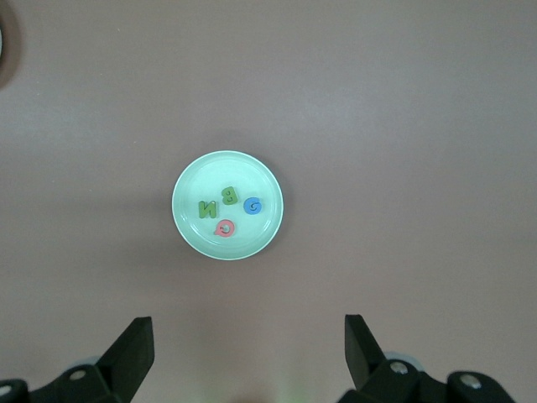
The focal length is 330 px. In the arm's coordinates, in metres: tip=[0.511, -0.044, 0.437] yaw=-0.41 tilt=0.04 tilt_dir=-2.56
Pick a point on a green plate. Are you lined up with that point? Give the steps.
Green plate: at (226, 197)
Where the gripper would land: (267, 199)
Offset right in the image ≈ -0.075 m
Offset up in the image ≈ 0.004 m
Image right, in the arm's axes = (cos(yaw), sin(yaw)) = (cos(-0.41), sin(-0.41)) = (0.917, -0.399)
Image up, in the arm's axes = (-sin(yaw), cos(yaw)) = (0.399, 0.917)
Move = offset right × image right + offset up × image up = -0.075 × (0.917, -0.399) + 0.004 × (0.399, 0.917) = (-0.067, 0.034) m
Goal = tip + move = (0.511, -0.044) + (-0.067, 0.034) = (0.444, -0.010) m
Length of the move = √((-0.067)² + 0.034²) = 0.075 m
Lined up (within 0.02 m)? 0.075 ≥ 0.02, so no
